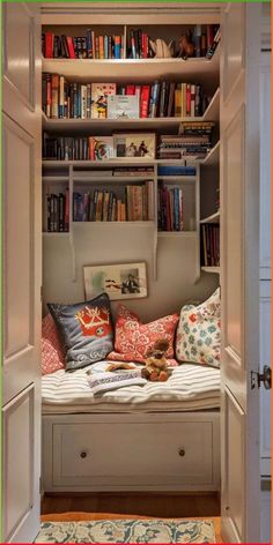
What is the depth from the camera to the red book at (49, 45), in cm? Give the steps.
Edge pixels: (49, 32), (49, 58)
True span parallel to the image plane ≈ 16.6 cm
Apparent span = 58 - 32 = 26 px
Focal length ≈ 590 px
Depth = focal length * true span / apparent span = 590 * 16.6 / 26 = 376.7 cm
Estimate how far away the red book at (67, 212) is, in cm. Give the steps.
Edge pixels: (67, 189), (66, 231)
True span parallel to the image plane ≈ 29.1 cm
Apparent span = sqrt((67 - 66)^2 + (231 - 189)^2) = 42 px
Depth = focal length * true span / apparent span = 590 * 29.1 / 42 = 408.8 cm
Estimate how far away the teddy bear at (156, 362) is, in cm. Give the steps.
Edge pixels: (160, 339), (160, 381)
True span parallel to the image plane ≈ 24.4 cm
Apparent span = 381 - 339 = 42 px
Depth = focal length * true span / apparent span = 590 * 24.4 / 42 = 342.8 cm
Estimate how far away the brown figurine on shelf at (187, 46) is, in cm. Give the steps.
Edge pixels: (186, 34), (185, 59)
True span parallel to the image plane ≈ 15.6 cm
Apparent span = sqrt((186 - 185)^2 + (59 - 34)^2) = 25 px
Depth = focal length * true span / apparent span = 590 * 15.6 / 25 = 368.2 cm
